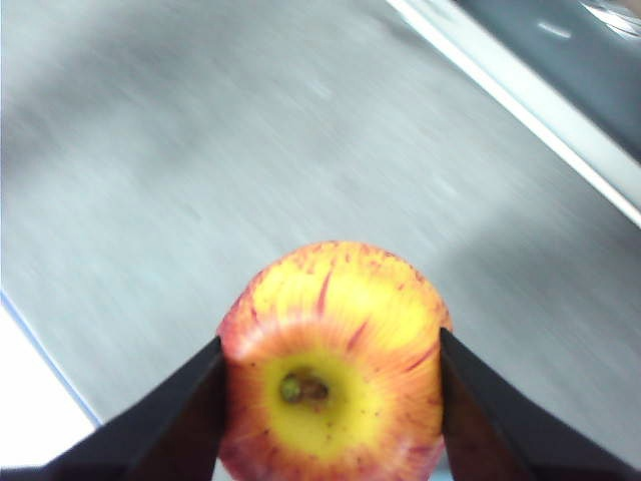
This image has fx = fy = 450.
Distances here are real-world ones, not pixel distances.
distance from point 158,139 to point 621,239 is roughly 13.1 inches
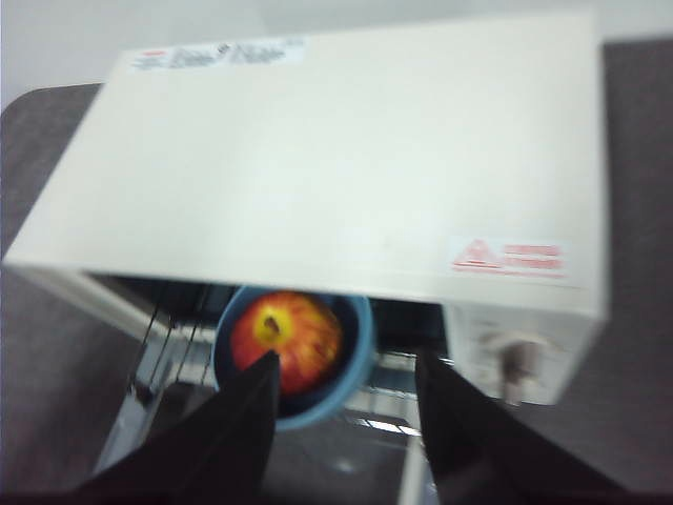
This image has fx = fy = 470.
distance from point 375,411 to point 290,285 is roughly 7.9 inches
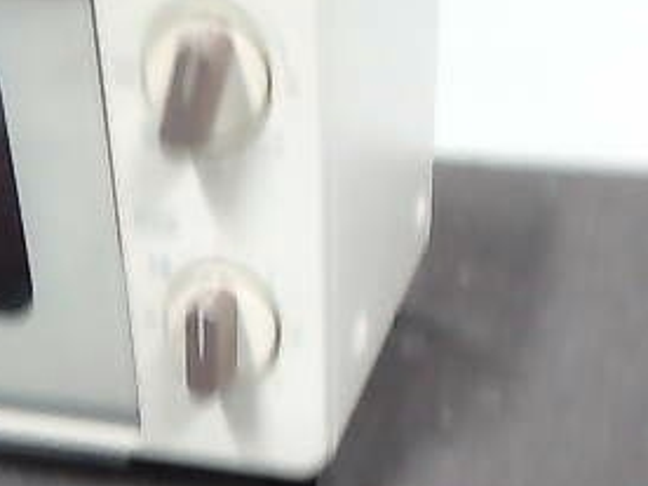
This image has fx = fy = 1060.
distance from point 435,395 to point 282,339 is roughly 5.3 inches
